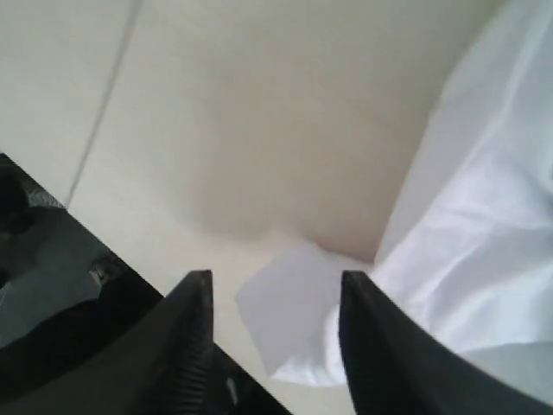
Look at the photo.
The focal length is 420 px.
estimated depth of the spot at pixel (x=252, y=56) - 0.215 metres
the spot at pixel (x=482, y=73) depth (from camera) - 0.181 metres
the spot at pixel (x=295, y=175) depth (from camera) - 0.232 metres
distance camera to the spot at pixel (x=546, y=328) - 0.206 metres
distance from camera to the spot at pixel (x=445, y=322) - 0.213 metres
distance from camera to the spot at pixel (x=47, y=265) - 1.324 metres
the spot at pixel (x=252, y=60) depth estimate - 0.216 metres
